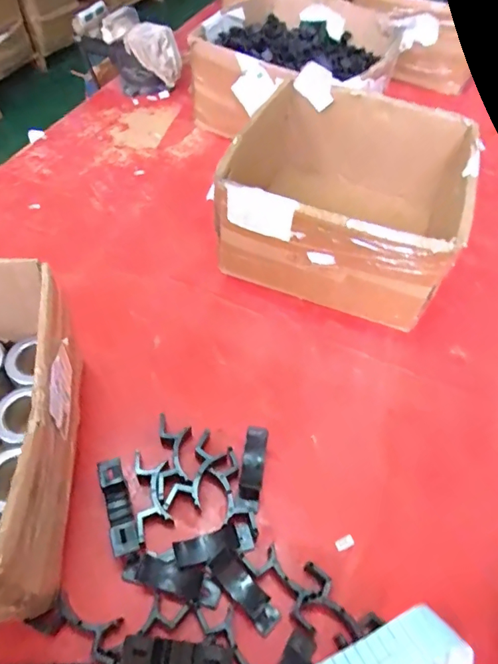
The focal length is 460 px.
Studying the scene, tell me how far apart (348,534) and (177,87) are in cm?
103.3

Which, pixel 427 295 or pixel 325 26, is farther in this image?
pixel 325 26

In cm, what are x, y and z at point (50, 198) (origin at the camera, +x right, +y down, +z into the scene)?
(-35.9, -24.1, 83.9)

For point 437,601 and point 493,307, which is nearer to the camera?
point 437,601

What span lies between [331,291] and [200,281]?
207mm

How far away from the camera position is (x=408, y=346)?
0.665 meters

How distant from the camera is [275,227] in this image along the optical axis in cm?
60.9

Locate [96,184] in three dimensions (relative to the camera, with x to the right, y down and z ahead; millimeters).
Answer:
(-286, -277, 870)

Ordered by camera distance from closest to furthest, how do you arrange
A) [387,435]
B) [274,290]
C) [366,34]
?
1. [387,435]
2. [274,290]
3. [366,34]

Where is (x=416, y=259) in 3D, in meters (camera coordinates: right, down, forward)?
(0.206, -0.090, 0.570)

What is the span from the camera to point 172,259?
29.48 inches

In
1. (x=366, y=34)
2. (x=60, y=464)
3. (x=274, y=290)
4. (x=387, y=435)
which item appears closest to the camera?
(x=60, y=464)

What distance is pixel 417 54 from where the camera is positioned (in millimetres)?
1064

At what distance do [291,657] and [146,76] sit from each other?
111.1cm

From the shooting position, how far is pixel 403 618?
43.9cm

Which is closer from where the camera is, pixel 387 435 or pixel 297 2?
pixel 387 435

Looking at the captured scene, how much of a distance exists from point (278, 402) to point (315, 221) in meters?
0.238

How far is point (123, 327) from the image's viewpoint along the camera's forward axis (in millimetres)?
655

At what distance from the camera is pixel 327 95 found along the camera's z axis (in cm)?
76.1

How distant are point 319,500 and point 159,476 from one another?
0.186 meters

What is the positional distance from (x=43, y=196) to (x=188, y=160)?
28.3cm

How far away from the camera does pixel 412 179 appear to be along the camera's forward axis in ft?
2.664

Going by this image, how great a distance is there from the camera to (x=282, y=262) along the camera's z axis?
2.212 feet
